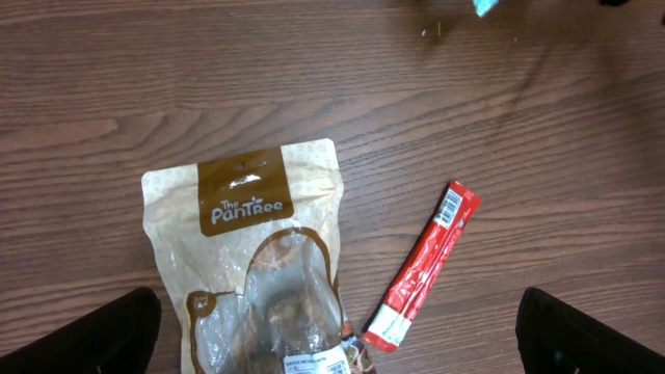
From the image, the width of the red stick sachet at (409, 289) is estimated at 1in.
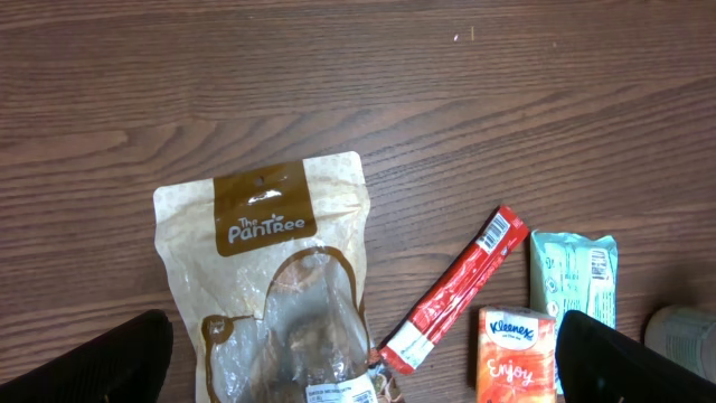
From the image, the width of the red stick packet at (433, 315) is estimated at 1in.
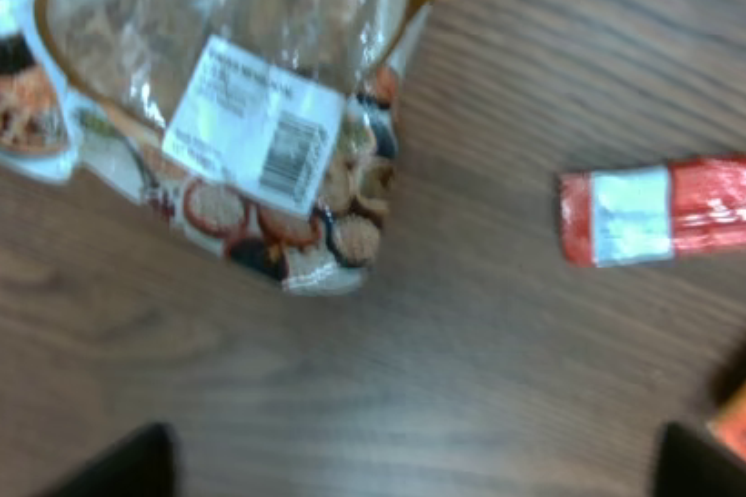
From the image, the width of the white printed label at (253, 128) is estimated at 2in.
